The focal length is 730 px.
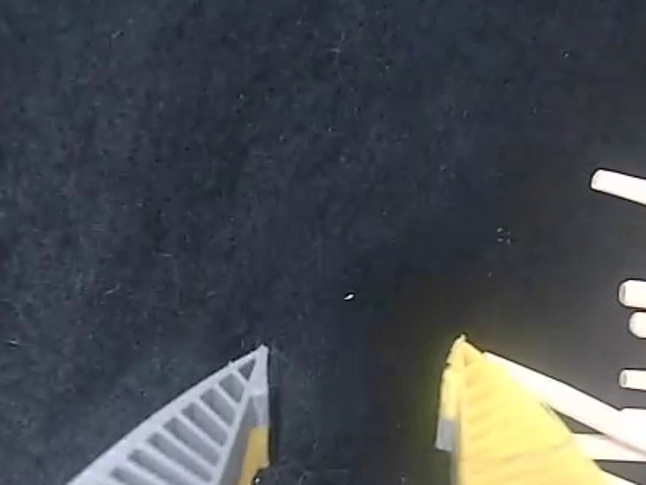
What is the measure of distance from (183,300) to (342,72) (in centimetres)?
5.7

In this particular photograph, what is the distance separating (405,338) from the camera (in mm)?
153

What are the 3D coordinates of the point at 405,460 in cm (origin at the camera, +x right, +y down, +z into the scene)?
(1.8, 4.7, 15.5)

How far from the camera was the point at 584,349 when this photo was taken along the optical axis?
15.4cm

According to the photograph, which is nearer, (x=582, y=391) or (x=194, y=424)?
(x=194, y=424)

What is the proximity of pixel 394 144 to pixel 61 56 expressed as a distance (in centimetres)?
6.9

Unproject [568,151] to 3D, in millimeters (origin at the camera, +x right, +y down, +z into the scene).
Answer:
(51, -19, 150)

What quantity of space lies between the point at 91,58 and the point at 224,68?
0.026m

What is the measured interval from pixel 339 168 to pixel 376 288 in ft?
0.086

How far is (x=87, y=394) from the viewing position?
0.154m

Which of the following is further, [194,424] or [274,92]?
[274,92]

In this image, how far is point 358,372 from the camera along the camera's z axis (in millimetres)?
154

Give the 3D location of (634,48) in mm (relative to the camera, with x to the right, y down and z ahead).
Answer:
(64, -40, 148)

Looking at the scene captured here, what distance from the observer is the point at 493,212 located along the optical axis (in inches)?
5.95

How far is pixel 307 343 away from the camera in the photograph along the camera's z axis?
153 millimetres

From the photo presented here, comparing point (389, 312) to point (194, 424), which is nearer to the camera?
point (194, 424)

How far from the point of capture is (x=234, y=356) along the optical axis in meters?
0.153

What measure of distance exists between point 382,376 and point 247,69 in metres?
0.070

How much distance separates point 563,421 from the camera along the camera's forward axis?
6.12 inches

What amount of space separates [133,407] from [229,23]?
82mm

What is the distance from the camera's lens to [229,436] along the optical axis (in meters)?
0.107
